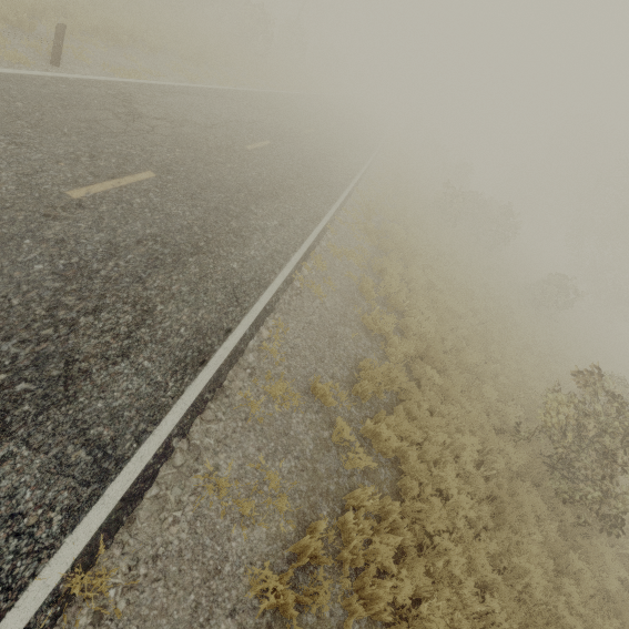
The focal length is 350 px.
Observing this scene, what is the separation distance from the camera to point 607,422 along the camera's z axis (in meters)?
7.96

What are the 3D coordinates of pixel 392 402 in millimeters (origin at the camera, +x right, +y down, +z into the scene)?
(1745, 1933, 7874)

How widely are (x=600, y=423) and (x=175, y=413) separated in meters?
9.24

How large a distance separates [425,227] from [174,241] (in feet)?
51.7

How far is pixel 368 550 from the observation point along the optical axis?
495 centimetres

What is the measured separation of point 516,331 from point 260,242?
1293 cm

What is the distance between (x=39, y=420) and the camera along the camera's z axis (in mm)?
3881

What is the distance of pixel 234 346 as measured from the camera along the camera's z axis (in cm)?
613

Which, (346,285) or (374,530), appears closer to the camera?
(374,530)

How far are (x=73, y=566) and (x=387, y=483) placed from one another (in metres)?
4.57

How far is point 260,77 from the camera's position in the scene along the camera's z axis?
74.3ft

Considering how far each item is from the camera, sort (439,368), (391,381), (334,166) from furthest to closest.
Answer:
(334,166) → (439,368) → (391,381)

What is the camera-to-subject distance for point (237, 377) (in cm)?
590

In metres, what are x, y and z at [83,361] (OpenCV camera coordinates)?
(-2.81, 0.56, 4.52)

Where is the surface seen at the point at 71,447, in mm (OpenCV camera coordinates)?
(-2530, 1386, 3899)

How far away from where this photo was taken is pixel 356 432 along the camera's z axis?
659 cm

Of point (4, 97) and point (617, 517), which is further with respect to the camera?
point (617, 517)

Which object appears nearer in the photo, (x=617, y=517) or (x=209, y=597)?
(x=209, y=597)

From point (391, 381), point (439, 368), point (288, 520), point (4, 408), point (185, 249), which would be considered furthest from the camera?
point (439, 368)

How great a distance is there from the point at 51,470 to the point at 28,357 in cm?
133

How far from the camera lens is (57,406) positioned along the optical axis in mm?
4054
